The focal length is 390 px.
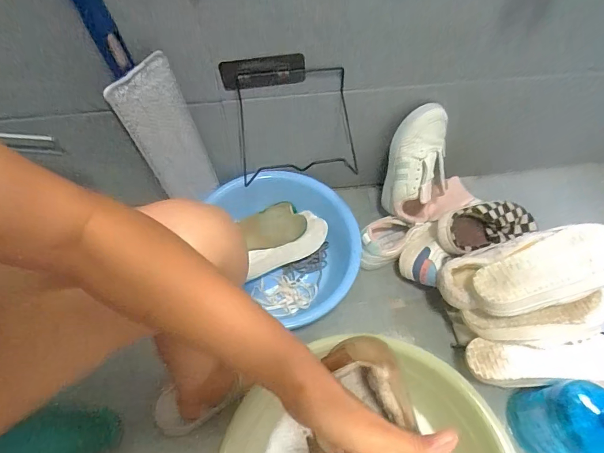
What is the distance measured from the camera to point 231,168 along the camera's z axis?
82.4cm

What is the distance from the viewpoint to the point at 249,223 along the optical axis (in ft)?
2.809

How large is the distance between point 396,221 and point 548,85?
0.390 meters

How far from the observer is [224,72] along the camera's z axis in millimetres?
615

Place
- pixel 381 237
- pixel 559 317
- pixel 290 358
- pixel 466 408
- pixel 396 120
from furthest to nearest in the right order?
pixel 381 237
pixel 396 120
pixel 559 317
pixel 466 408
pixel 290 358

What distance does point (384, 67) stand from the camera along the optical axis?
646 millimetres

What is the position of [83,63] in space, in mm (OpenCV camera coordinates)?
(-316, -237, 559)

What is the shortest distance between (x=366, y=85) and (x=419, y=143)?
5.72 inches

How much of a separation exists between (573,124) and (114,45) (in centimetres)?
91.5

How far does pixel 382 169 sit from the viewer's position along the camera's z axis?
0.854 meters

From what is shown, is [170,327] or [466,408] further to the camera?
[466,408]

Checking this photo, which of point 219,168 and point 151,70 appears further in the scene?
point 219,168

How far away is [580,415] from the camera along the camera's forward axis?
0.540 m

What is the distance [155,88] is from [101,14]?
11.1 cm

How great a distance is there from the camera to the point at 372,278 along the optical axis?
0.815 metres

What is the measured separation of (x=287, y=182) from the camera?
2.700ft

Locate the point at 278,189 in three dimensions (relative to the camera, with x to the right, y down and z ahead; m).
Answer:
(-0.051, -0.079, 0.835)

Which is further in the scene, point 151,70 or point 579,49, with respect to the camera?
point 579,49

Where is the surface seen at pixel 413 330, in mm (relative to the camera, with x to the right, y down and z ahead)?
(225, 210, 778)

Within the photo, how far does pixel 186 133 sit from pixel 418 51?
16.34 inches

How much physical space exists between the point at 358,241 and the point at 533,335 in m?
0.340

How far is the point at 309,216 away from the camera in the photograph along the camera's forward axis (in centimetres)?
85.1

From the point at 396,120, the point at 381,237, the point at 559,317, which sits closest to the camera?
the point at 559,317
